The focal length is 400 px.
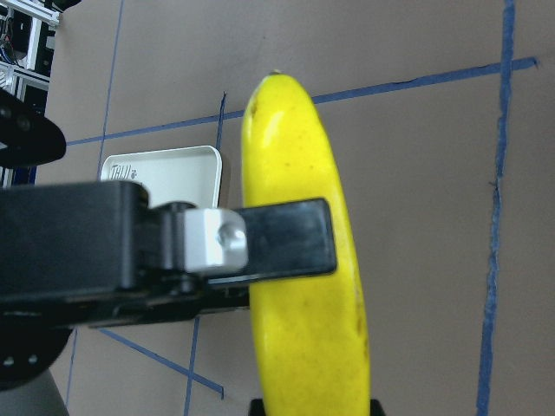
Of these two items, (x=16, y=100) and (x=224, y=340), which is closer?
(x=16, y=100)

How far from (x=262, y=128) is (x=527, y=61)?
33.6 centimetres

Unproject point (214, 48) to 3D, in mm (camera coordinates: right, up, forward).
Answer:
(-106, 262, 665)

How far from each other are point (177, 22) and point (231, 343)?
0.585 m

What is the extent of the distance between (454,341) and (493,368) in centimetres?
3.7

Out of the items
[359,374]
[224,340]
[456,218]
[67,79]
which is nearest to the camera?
[359,374]

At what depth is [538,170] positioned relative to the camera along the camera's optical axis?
34.1 centimetres

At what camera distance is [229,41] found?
0.642 m

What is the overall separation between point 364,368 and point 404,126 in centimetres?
35.1

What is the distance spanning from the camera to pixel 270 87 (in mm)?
143

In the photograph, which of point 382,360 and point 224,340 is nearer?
point 382,360

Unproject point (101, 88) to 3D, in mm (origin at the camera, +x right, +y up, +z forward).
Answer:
(-412, 275, 934)

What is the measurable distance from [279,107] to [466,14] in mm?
358

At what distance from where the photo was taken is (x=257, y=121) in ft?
0.442

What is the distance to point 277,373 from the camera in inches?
4.70

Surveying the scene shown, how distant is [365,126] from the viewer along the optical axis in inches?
18.02

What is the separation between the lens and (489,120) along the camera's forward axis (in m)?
0.372

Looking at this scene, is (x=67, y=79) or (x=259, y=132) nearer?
(x=259, y=132)

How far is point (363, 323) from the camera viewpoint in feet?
0.400

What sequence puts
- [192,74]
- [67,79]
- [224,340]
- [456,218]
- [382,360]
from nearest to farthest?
[456,218] < [382,360] < [224,340] < [192,74] < [67,79]

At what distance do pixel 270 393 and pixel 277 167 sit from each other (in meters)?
0.069

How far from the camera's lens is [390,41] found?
45.0 cm

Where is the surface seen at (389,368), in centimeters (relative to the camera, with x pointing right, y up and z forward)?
(11.2, -16.4, 40.6)
